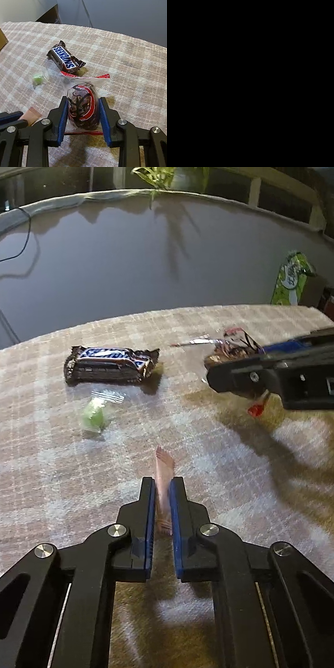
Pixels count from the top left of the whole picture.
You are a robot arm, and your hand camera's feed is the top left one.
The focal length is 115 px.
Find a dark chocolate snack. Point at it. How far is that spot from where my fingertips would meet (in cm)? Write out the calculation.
Where the fingertips would meet: pixel (83, 102), depth ≈ 12.9 cm
Dark chocolate snack: pixel (82, 102), depth ≈ 9.3 cm
Forward = object depth - fingertip depth = 9.3 - 12.9 = -3.6 cm
Right of the fingertips ≈ -0.1 cm
Down from the fingertips ≈ -1.0 cm
Total distance = √(forward² + right² + down²) = √((-3.6)² + (-0.1)² + (-1.0)²) = 3.7 cm
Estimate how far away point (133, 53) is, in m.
0.18
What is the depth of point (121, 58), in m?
0.18
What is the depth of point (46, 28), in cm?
27.2
